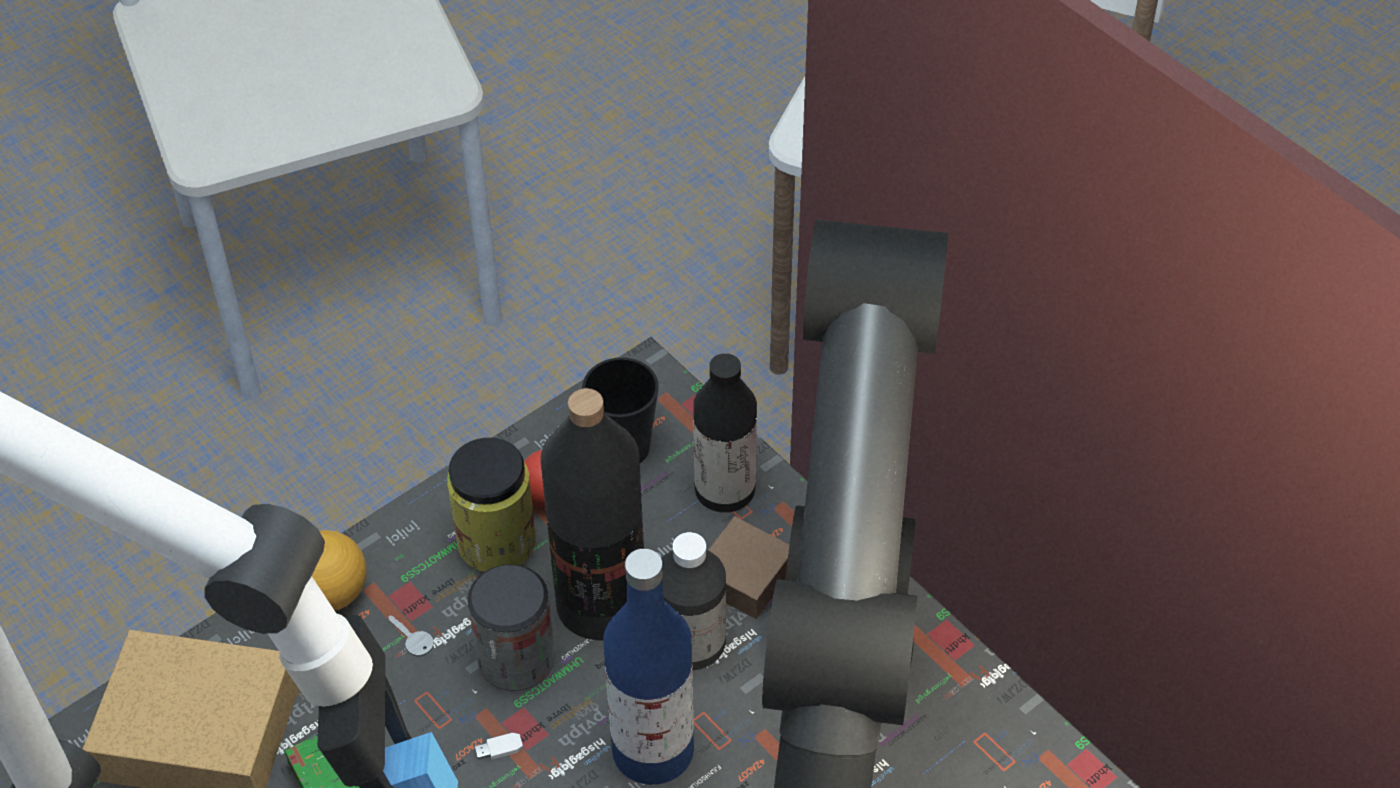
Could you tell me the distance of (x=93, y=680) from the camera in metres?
2.93

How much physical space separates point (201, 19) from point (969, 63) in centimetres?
146.4

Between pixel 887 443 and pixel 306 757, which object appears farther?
pixel 306 757

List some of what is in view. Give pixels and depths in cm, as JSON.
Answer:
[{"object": "box", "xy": [191, 714], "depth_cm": 196.8}]

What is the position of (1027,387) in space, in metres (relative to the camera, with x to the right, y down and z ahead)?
(0.333, -0.007, 2.204)

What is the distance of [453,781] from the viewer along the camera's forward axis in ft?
5.21

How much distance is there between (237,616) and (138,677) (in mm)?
619

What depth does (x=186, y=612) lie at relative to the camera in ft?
9.83

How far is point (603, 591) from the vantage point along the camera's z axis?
201.6 centimetres

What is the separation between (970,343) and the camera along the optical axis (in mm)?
2247

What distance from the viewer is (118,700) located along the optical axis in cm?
197.8

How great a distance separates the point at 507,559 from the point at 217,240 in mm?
1051

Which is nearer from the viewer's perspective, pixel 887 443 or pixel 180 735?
pixel 887 443

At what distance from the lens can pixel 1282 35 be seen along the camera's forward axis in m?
3.72

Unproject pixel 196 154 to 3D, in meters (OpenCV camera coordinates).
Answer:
(-0.675, -0.321, 2.908)

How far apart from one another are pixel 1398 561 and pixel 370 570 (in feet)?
3.16

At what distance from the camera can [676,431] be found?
224.0 cm

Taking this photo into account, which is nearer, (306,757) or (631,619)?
(631,619)
